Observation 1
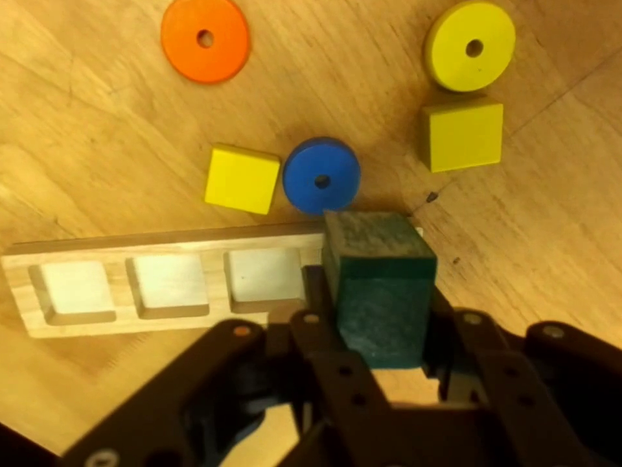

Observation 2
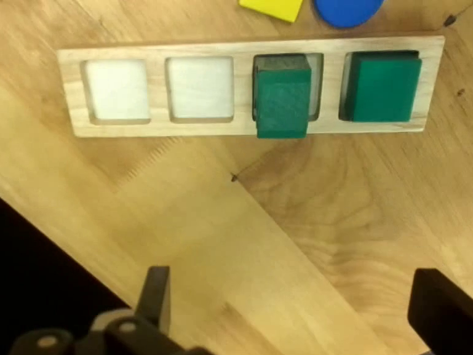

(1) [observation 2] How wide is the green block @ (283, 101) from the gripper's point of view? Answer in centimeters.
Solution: 2.8
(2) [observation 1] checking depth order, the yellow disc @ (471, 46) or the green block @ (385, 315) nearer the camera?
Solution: green block
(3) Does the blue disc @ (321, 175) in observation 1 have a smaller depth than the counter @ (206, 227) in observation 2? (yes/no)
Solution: Yes.
